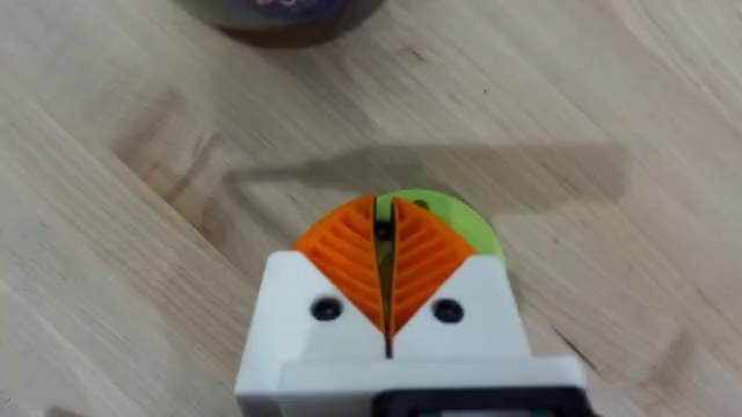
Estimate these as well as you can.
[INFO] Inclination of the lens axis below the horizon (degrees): 87°
